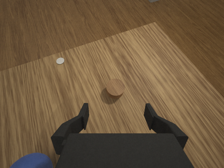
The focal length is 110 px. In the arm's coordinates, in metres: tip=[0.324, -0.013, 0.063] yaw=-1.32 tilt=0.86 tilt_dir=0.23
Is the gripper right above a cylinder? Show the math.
Cylinder: at (115, 88)
Where the gripper would land if lowered vertically: (113, 117)
Offset right in the picture ≈ 0.003 m
Offset up in the picture ≈ 0.059 m
Picture right, in the arm's axes = (cos(yaw), sin(yaw)) = (cos(-1.32), sin(-1.32)) = (0.248, -0.969)
Picture up, in the arm's axes = (-sin(yaw), cos(yaw)) = (0.969, 0.248)
Move = offset right · picture right + offset up · picture up = 0.003 · (0.248, -0.969) + 0.059 · (0.969, 0.248) = (0.058, 0.012) m
New position = tip + move = (0.324, -0.013) + (0.058, 0.012) = (0.382, -0.001) m
Distance to move = √(0.058² + 0.012²) = 0.059 m
Lined up (within 0.02 m)? 0.059 ≥ 0.02, so no
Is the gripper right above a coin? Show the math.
Coin: at (60, 61)
Where the gripper would land if lowered vertically: (113, 117)
Offset right in the picture ≈ -0.146 m
Offset up in the picture ≈ 0.149 m
Picture right, in the arm's axes = (cos(yaw), sin(yaw)) = (cos(-1.32), sin(-1.32)) = (0.248, -0.969)
Picture up, in the arm's axes = (-sin(yaw), cos(yaw)) = (0.969, 0.248)
Move = offset right · picture right + offset up · picture up = -0.146 · (0.248, -0.969) + 0.149 · (0.969, 0.248) = (0.108, 0.178) m
New position = tip + move = (0.324, -0.013) + (0.108, 0.178) = (0.432, 0.165) m
Distance to move = √(0.108² + 0.178²) = 0.208 m
Lined up (within 0.02 m)? 0.208 ≥ 0.02, so no
